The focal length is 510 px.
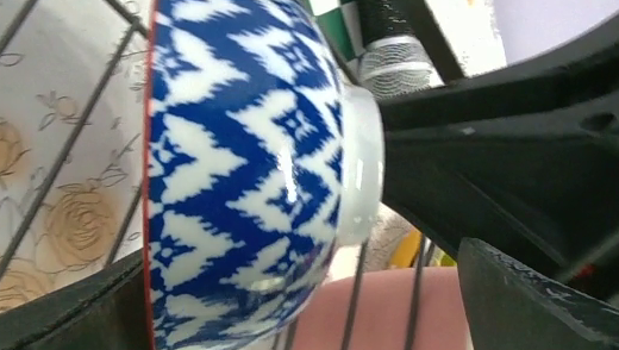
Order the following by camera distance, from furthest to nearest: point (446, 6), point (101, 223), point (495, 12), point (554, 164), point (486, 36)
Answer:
1. point (495, 12)
2. point (486, 36)
3. point (446, 6)
4. point (101, 223)
5. point (554, 164)

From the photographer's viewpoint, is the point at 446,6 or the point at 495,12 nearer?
the point at 446,6

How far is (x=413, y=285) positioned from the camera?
23.4cm

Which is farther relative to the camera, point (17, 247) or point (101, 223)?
point (101, 223)

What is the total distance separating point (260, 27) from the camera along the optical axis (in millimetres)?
104

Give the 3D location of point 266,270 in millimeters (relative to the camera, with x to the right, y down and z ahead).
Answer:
(-8, 19, 101)

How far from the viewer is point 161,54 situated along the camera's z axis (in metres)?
0.09

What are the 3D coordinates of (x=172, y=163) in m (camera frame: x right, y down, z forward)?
(-0.023, -0.002, 0.086)

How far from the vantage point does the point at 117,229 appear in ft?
0.65

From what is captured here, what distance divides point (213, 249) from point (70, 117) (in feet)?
0.41

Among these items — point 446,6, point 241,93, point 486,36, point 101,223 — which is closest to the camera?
point 241,93

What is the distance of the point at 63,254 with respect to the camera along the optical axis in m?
0.18

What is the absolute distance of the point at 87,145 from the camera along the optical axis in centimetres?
19.4

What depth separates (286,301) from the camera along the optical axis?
0.11 m

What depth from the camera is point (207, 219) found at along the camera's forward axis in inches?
3.58

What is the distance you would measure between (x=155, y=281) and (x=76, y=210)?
0.11m

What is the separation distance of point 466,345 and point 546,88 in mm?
105

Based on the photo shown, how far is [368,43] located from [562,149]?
23.2 cm

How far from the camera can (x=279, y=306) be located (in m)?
0.11

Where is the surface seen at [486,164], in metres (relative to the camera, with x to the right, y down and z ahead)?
(0.052, -0.003, 0.150)

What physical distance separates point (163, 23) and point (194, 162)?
25mm

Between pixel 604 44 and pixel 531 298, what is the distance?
0.338 ft

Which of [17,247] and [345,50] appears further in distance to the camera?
[345,50]
